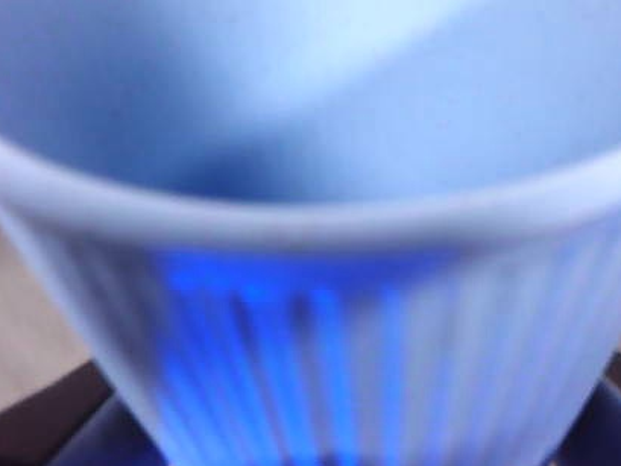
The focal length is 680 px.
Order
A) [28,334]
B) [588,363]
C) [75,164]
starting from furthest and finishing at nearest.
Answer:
[28,334] > [75,164] > [588,363]

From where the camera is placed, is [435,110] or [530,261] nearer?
[530,261]

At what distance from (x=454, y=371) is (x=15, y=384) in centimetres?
32.6

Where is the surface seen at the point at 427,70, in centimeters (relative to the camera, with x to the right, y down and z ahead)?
(1.9, -2.7, 11.0)

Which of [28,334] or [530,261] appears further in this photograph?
[28,334]

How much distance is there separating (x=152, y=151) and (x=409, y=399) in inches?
2.35

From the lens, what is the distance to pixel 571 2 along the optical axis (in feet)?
0.293

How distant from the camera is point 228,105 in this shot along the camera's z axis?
11.2 centimetres

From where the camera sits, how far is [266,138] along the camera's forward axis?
4.62 inches

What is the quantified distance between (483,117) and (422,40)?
0.63 inches

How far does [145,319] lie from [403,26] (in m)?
0.070

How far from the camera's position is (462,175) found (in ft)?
0.377

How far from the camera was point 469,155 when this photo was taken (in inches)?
4.44

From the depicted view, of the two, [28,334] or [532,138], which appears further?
[28,334]

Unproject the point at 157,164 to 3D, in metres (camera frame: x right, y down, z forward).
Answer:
(-0.023, -0.010, 0.106)

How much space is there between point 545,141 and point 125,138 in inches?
2.42

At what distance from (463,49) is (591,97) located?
0.91 inches

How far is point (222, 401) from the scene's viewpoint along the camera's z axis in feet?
0.216

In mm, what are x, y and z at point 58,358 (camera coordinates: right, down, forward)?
(-122, 61, 351)

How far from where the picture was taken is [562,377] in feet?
0.224

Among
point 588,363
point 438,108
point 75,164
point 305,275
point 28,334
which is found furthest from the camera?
point 28,334

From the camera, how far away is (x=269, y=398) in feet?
0.209

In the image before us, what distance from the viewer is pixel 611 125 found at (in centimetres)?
8.7
